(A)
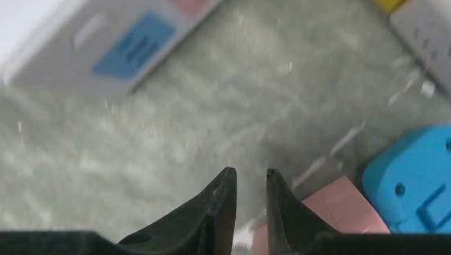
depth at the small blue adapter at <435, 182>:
0.148m
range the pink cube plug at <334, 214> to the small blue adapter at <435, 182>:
0.051m
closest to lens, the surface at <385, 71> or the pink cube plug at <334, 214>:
the pink cube plug at <334, 214>
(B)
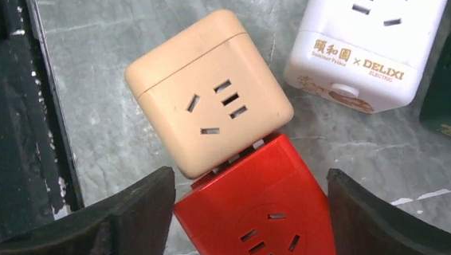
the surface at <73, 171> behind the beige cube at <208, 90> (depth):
0.069m
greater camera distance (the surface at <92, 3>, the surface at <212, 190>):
the surface at <92, 3>
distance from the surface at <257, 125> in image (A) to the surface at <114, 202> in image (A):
0.089m
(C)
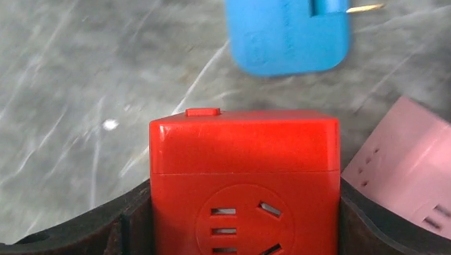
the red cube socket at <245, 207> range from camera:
0.103m
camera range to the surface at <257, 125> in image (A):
0.182m
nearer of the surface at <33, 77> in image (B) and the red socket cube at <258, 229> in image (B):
the red socket cube at <258, 229> in image (B)
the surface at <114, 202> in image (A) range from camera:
0.197m
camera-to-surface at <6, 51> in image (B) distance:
0.217m
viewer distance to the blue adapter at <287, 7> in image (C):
0.156m
